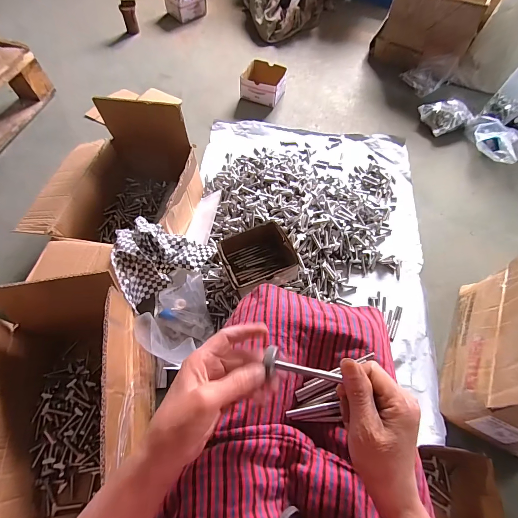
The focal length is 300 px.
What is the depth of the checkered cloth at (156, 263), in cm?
65.6
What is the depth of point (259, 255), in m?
0.643
